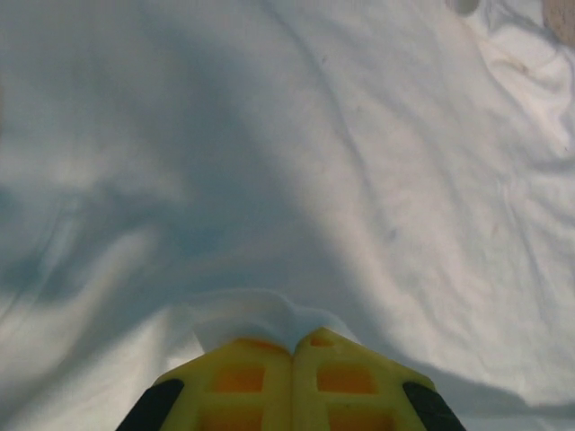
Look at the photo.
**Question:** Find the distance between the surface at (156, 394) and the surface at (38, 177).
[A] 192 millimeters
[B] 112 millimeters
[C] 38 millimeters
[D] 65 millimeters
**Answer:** [B] 112 millimeters

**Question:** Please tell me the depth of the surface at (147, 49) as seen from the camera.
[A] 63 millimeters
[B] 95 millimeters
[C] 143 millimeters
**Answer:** [C] 143 millimeters

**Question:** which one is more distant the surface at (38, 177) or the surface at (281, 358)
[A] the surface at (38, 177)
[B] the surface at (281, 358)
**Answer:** [A] the surface at (38, 177)

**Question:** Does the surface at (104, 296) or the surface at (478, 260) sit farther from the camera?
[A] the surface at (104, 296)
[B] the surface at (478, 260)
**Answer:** [B] the surface at (478, 260)

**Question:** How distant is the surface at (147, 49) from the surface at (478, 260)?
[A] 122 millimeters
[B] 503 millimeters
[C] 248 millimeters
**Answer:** [C] 248 millimeters

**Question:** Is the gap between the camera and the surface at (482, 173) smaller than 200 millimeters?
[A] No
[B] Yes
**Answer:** [A] No

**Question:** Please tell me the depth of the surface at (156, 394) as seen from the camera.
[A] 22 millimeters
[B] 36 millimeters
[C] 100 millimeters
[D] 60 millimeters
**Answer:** [D] 60 millimeters

